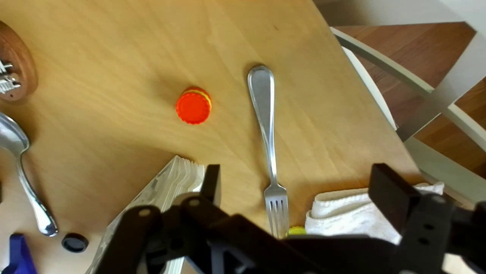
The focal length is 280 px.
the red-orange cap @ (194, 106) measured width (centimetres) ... 3
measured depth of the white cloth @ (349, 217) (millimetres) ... 319
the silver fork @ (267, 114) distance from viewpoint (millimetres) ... 273
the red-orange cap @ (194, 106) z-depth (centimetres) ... 26
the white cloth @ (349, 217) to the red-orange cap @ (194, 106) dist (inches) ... 8
